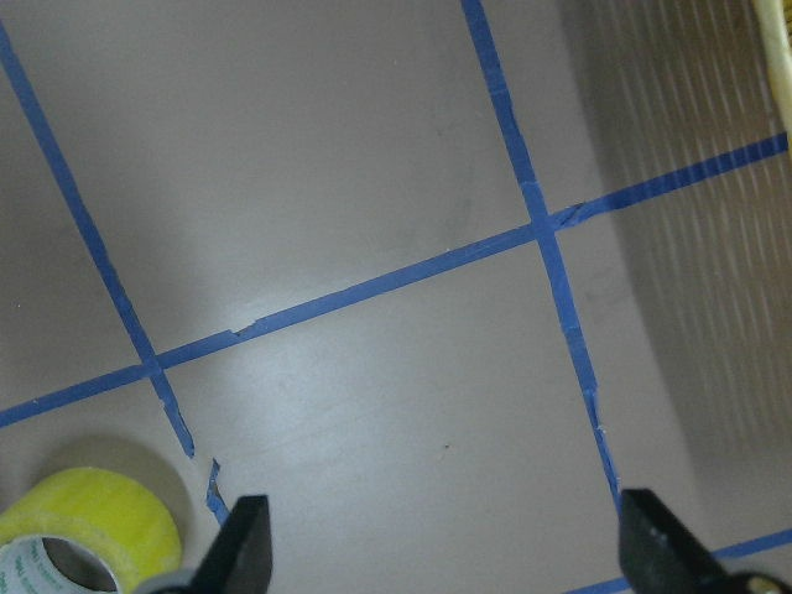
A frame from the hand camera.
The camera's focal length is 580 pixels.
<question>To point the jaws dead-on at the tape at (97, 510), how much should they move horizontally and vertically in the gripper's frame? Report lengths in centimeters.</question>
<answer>18.5 centimeters left, 8.0 centimeters down.</answer>
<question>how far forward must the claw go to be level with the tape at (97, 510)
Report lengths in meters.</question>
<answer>About 0.156 meters.</answer>
